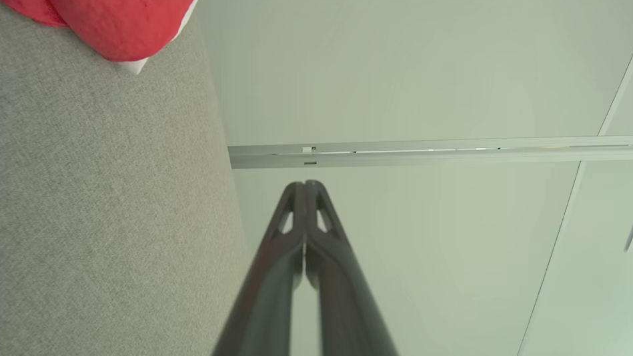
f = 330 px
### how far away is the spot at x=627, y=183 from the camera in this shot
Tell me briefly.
In this image, the depth of the spot at x=627, y=183 is roughly 94.3 centimeters.

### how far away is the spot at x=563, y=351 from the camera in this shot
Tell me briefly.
In this image, the depth of the spot at x=563, y=351 is roughly 130.9 centimeters.

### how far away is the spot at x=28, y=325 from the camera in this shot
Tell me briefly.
In this image, the depth of the spot at x=28, y=325 is roughly 15.5 centimeters.

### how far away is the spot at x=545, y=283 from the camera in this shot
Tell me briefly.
In this image, the depth of the spot at x=545, y=283 is roughly 114.6 centimeters.

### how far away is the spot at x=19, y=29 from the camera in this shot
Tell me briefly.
In this image, the depth of the spot at x=19, y=29 is roughly 14.4 centimeters.

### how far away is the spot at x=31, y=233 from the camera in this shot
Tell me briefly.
In this image, the depth of the spot at x=31, y=233 is roughly 15.5 centimeters.

